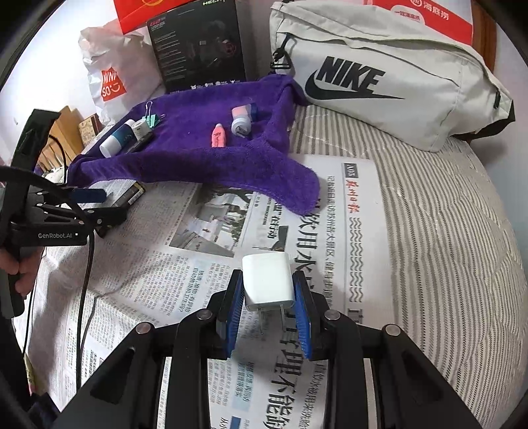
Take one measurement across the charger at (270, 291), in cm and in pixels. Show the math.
Real size ≈ 2.6 cm
Opposite edges: (244, 295), (293, 289)
Apparent size = √((293 − 244)² + (295 − 289)²) = 49 px
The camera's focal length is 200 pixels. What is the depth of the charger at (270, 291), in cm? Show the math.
Distance = focal length × real size / apparent size = 200 × 2.6 / 49 = 10.6 cm
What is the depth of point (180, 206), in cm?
18.2
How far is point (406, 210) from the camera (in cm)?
15.7
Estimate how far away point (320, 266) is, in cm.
13.5
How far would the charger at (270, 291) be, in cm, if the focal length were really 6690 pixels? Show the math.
Distance = focal length × real size / apparent size = 6690 × 2.6 / 49 = 355.0 cm
